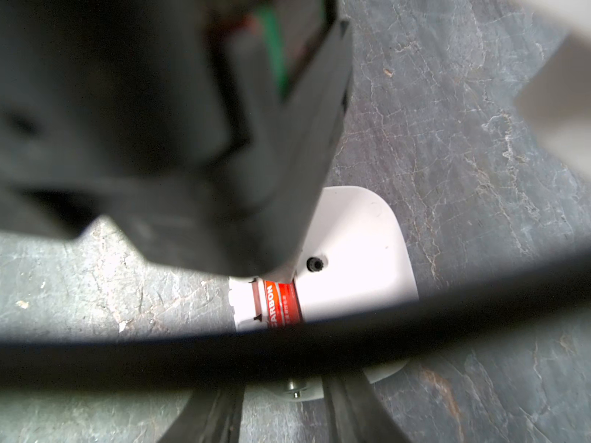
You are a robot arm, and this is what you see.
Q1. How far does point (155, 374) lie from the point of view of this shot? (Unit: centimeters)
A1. 13.6 cm

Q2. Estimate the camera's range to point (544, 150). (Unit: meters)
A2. 0.205 m

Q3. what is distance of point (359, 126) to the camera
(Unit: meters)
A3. 0.183 m

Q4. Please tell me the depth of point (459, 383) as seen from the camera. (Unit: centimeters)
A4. 16.2 cm

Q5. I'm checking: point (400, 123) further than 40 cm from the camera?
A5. no

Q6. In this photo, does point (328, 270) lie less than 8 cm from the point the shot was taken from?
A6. no

